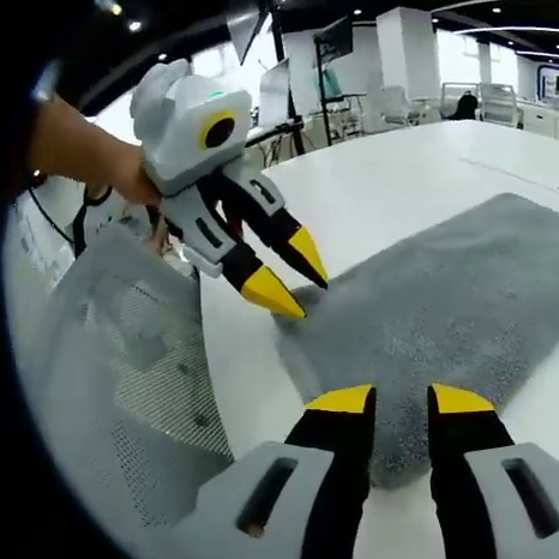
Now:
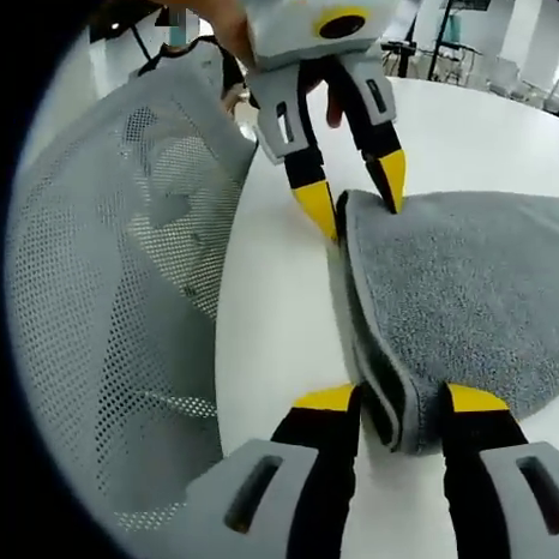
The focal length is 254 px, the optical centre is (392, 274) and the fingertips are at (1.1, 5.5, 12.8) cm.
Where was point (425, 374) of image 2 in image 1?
[388, 423]
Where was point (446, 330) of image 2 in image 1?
[389, 384]
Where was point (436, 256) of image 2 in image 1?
[364, 328]
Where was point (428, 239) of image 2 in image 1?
[358, 313]
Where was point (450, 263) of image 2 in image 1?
[376, 331]
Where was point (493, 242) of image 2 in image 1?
[409, 292]
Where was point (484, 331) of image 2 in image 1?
[422, 371]
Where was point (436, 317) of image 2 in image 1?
[383, 376]
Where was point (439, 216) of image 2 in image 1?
[354, 293]
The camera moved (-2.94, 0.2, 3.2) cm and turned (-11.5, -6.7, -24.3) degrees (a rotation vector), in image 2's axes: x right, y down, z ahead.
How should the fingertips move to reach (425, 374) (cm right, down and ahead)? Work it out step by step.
Match in image 1: (388, 423)
Lens distortion: too large to triangulate
Depth ≈ 12.5 cm
Right of the camera ≈ 1.7 cm
Down from the camera ≈ 5.2 cm
Offset = (right, down, depth) - fingertips = (1.7, 5.2, 12.5) - (1.1, 5.5, 12.8) = (0.6, -0.3, -0.3) cm
Between the fingers? yes
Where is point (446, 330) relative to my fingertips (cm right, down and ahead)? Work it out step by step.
Match in image 1: (389, 384)
Lens distortion: too large to triangulate
Depth ≈ 14.2 cm
Right of the camera ≈ 3.1 cm
Down from the camera ≈ 3.3 cm
Offset = (right, down, depth) - fingertips = (3.1, 3.3, 14.2) - (1.1, 5.5, 12.8) = (2.0, -2.2, 1.4) cm
Between the fingers? no
